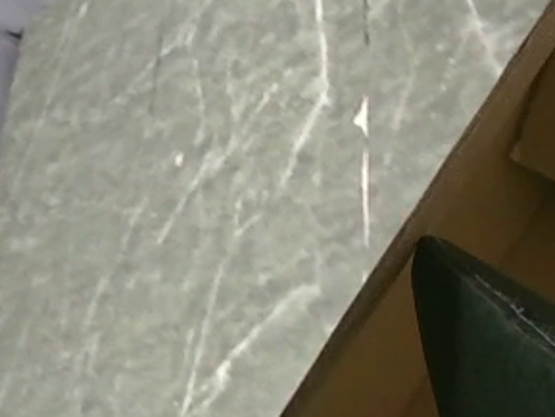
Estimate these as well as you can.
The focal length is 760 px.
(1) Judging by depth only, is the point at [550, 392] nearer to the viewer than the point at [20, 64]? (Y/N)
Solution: Y
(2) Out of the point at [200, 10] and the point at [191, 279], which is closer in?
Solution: point at [191, 279]
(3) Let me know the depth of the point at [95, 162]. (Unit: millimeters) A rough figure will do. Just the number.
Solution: 685
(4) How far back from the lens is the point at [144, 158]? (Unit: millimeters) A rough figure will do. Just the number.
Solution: 632
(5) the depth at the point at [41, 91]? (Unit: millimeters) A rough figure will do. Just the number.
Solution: 807
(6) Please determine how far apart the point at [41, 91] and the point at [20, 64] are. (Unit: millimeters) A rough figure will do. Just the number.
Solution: 86
